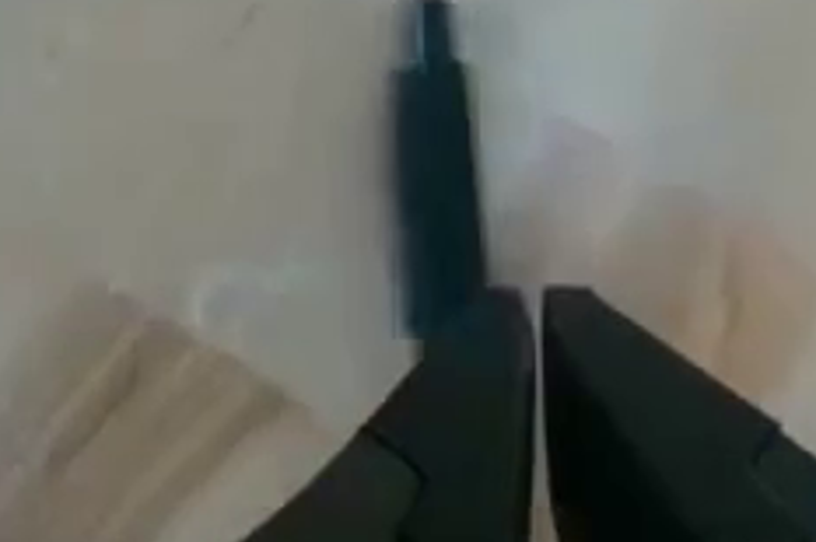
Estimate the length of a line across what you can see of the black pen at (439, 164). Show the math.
Real span ≈ 1.1 cm
Opposite edges: (395, 167), (479, 162)
Span in the image = √((479 − 395)² + (167 − 162)²) = 84 px
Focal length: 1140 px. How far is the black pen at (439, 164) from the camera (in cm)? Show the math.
Depth = focal length × real span ÷ span in the image = 1140 × 1.1 ÷ 84 = 14.9 cm
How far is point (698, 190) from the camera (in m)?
0.15
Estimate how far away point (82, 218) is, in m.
0.15
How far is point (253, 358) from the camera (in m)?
0.15
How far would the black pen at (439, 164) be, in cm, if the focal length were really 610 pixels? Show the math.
Depth = focal length × real span ÷ span in the image = 610 × 1.1 ÷ 84 = 8.0 cm
